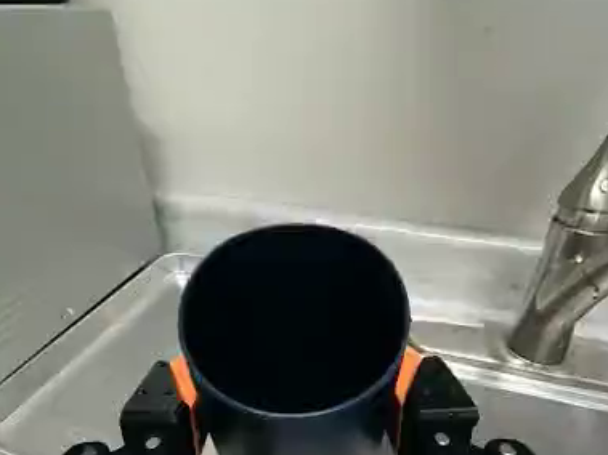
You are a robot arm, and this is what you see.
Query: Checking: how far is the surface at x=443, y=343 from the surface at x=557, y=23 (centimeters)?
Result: I'd say 32.9 cm.
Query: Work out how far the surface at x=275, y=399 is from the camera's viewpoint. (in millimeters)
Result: Estimated at 189 mm.
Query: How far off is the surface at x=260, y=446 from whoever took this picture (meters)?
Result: Roughly 0.103 m.
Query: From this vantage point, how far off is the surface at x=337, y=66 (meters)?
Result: It's 0.450 m away.
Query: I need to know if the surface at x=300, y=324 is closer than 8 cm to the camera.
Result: no
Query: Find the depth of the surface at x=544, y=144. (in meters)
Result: It's about 0.424 m away.
